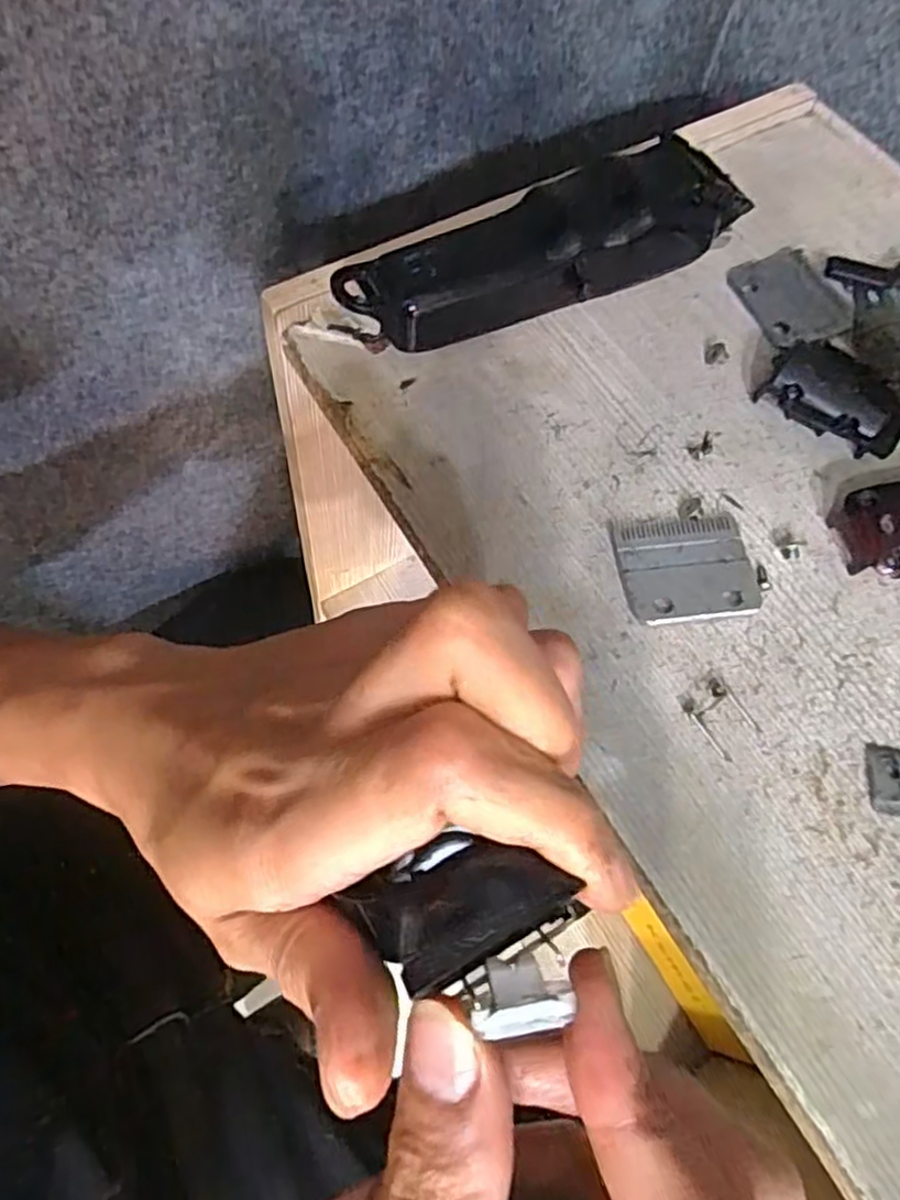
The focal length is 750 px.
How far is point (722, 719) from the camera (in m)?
0.242
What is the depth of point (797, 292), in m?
0.317
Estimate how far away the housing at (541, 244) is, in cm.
29.5
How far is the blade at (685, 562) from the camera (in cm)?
26.6
